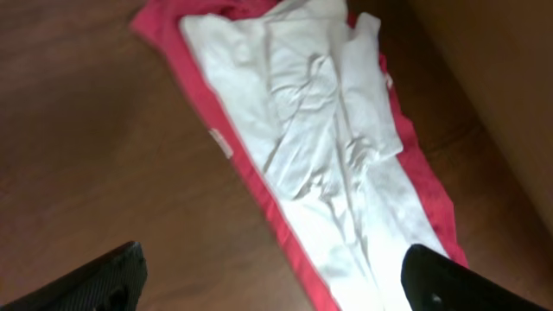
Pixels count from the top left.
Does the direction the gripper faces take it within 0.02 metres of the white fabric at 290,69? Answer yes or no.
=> No
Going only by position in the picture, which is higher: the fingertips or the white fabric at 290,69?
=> The white fabric at 290,69
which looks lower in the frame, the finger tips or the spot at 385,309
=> The spot at 385,309
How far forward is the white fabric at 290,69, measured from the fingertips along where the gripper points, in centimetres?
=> Approx. 26.6 centimetres
